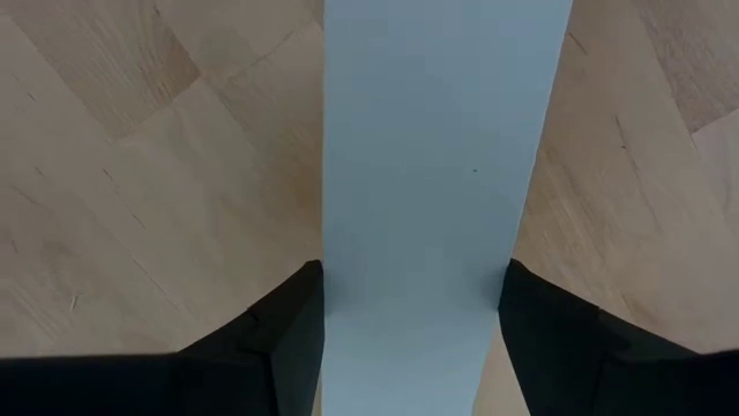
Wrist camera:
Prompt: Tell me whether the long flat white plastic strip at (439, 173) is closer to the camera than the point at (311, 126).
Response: yep

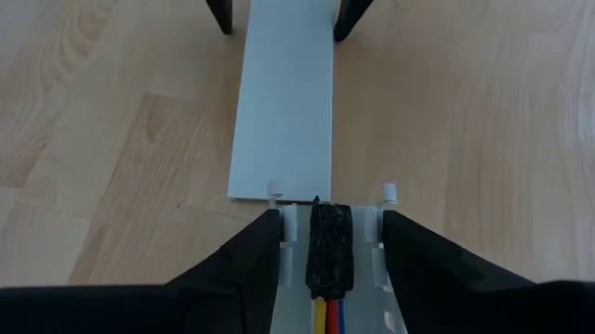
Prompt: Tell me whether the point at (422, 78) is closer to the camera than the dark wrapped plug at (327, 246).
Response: nope

